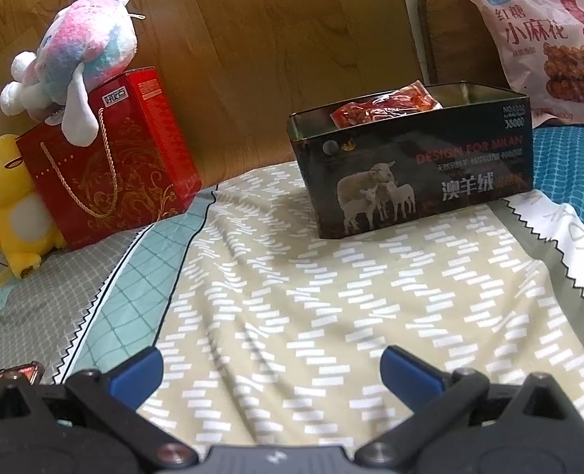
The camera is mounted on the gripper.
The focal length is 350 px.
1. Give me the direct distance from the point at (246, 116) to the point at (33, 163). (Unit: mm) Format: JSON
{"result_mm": 316}
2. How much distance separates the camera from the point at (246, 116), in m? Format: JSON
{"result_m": 0.48}
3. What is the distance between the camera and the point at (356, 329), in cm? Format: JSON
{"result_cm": 18}
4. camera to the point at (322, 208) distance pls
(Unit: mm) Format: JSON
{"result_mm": 256}
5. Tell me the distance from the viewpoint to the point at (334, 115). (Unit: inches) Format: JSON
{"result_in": 12}
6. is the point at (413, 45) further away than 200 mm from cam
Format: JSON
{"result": true}
